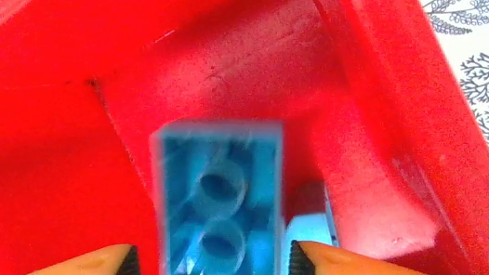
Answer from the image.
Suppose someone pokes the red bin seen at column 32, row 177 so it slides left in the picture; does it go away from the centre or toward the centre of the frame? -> away from the centre
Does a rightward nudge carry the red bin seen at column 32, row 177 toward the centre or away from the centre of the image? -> toward the centre
